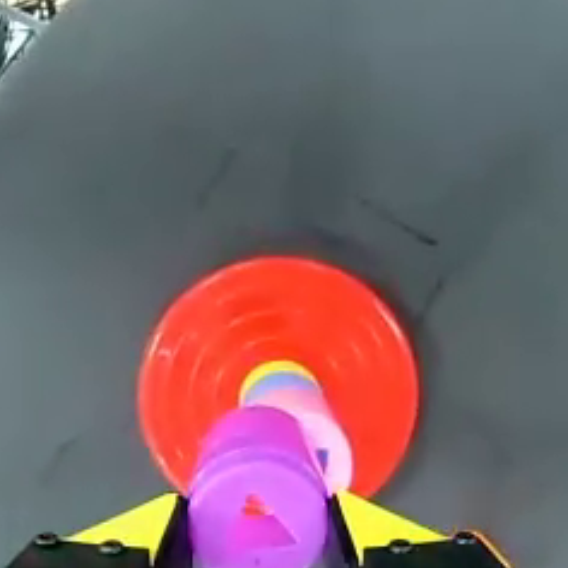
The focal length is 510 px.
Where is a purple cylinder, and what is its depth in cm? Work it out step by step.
Pixel: (258, 499)
Edges: (188, 498), (326, 498)
Size in the image = 326 - 188 = 138 px
Actual size: about 3.0 cm
Depth = focal length * actual size / size in the image = 510 * 3.0 / 138 = 11.1 cm
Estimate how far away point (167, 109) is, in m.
0.31
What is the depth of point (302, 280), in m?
0.29
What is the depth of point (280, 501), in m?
0.10
